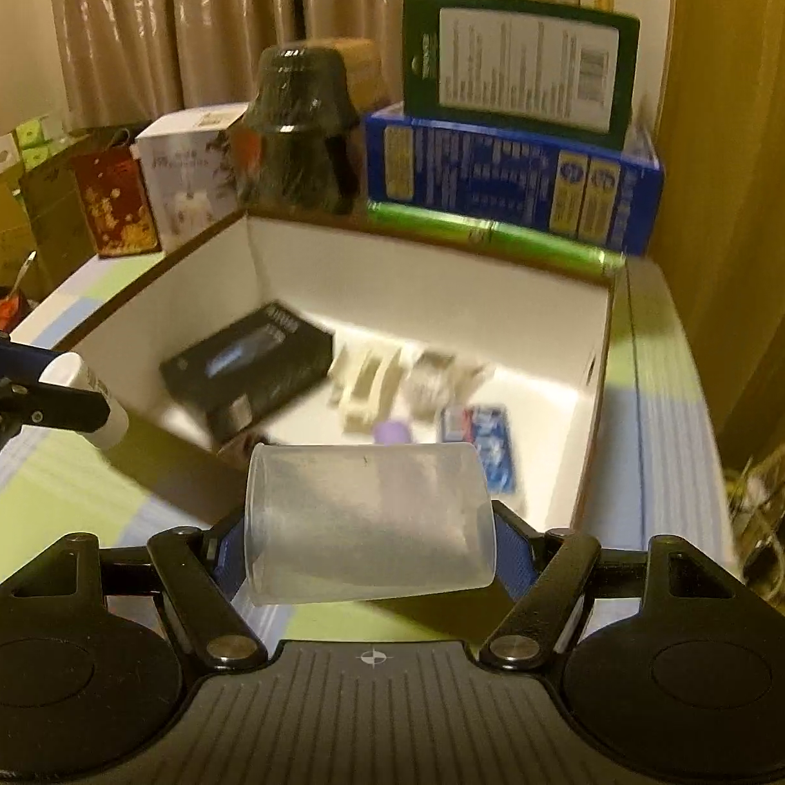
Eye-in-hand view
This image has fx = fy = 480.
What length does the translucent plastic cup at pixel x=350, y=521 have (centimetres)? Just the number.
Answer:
6.4
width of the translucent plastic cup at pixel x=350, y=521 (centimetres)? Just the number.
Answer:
4.3
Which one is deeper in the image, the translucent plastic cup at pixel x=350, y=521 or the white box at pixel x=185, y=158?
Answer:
white box
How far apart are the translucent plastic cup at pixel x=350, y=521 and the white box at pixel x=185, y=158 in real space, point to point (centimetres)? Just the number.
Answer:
52.1
